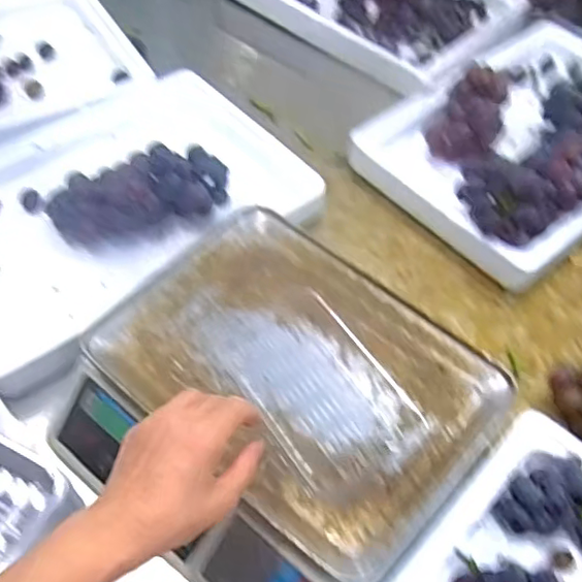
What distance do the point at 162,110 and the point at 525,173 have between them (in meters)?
0.49

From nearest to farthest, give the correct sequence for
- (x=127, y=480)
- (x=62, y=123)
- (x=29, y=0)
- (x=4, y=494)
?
(x=127, y=480)
(x=4, y=494)
(x=62, y=123)
(x=29, y=0)

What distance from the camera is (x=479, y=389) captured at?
1.825ft

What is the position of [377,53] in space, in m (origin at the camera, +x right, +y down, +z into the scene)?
(0.138, -0.373, 1.041)

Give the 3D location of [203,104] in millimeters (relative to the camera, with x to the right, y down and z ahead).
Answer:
(-119, -251, 899)

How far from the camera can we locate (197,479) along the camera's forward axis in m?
0.37

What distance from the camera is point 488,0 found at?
44.87 inches

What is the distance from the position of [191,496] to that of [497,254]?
20.74 inches

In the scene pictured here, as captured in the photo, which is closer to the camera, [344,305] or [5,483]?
[5,483]

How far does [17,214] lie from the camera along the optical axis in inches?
31.66

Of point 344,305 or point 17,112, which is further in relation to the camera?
point 17,112

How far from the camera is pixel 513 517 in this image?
1.784 ft

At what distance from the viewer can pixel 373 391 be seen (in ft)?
1.81

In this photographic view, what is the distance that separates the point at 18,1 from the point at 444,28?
69.1 cm

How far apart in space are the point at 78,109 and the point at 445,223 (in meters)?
0.52

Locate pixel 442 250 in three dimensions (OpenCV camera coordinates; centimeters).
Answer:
(19.5, -5.0, 81.2)

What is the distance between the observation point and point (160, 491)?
0.36m

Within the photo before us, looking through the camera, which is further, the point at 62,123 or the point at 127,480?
the point at 62,123

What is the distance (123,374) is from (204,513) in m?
0.21

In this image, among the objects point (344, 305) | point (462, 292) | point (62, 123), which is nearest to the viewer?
point (344, 305)

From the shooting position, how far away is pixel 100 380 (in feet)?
1.83

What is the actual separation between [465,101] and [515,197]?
200 millimetres

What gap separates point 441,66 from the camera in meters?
1.00
